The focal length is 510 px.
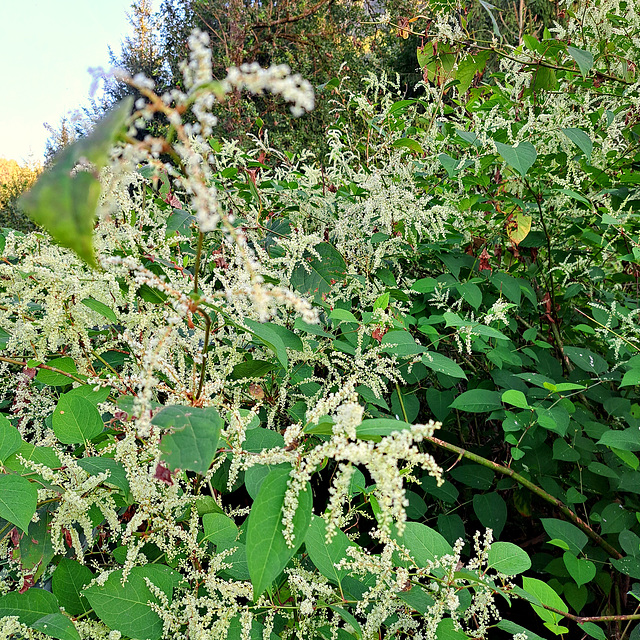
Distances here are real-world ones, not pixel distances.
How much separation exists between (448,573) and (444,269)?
1.48m

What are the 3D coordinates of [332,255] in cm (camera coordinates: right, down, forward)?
(4, -23, 180)

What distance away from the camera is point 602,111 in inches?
91.4

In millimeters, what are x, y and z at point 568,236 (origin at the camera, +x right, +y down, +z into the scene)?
(1134, -381, 2322)

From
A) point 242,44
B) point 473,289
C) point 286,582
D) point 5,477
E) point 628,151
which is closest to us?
point 5,477

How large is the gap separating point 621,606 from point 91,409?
204 centimetres

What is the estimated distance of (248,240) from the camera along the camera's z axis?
6.79 ft

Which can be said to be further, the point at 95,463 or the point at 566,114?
the point at 566,114

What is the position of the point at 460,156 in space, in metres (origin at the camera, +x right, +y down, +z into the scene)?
(0.63, -0.74, 2.29)

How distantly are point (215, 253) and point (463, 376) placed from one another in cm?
105

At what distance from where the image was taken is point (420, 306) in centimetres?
212

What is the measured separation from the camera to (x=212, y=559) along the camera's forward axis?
110cm

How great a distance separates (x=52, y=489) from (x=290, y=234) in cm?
117

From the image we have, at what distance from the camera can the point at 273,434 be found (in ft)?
3.77

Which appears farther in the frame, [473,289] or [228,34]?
[228,34]

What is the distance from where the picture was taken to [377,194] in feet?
6.13

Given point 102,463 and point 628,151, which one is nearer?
point 102,463

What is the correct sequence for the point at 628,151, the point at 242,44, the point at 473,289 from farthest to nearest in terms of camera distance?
1. the point at 242,44
2. the point at 628,151
3. the point at 473,289

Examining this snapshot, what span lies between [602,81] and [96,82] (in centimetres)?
241

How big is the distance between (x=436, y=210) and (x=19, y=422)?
1529mm

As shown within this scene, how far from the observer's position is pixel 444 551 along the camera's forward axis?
3.59ft

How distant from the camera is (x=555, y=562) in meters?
1.80

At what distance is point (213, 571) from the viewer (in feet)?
3.52
